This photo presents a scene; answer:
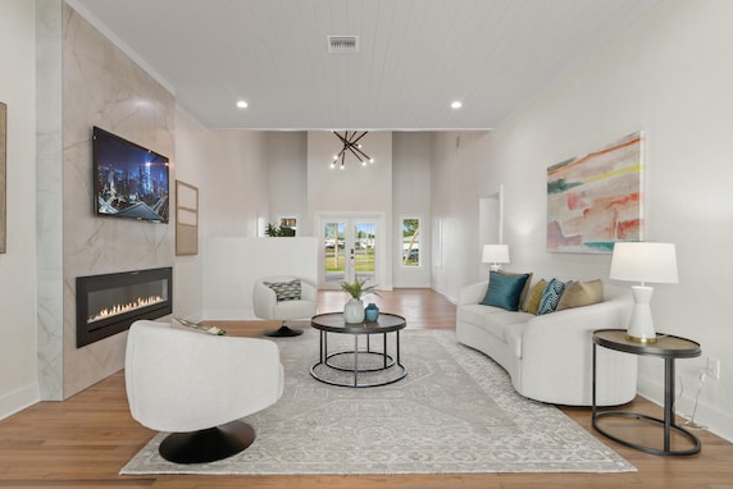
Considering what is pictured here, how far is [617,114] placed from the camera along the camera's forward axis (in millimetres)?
3700

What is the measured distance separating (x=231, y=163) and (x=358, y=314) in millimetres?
5477

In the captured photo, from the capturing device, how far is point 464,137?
324 inches

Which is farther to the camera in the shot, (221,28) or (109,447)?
(221,28)

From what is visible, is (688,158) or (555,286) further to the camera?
(555,286)

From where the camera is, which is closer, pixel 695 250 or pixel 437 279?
pixel 695 250

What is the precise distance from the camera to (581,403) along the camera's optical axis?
3032mm

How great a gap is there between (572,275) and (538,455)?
247cm

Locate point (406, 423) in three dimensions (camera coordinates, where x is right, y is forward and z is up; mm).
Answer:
(263, 2751, -1178)

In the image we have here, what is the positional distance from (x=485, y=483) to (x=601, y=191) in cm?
287

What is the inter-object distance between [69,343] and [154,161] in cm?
211

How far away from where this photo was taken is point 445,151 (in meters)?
9.76

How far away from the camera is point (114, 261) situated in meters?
3.73

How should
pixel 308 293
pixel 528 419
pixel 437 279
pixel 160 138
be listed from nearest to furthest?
pixel 528 419
pixel 160 138
pixel 308 293
pixel 437 279

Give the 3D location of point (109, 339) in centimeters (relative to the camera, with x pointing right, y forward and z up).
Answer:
(-231, 367, -86)

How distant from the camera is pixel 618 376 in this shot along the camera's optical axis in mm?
3035

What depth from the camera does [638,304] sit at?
8.73ft

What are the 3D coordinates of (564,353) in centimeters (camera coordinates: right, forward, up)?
(143, 307, -80)

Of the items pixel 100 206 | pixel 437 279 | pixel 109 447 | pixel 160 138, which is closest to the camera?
pixel 109 447

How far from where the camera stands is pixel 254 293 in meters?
5.58

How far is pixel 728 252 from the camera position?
262 cm

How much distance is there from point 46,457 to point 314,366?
2072 millimetres

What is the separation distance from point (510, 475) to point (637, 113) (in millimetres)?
2958
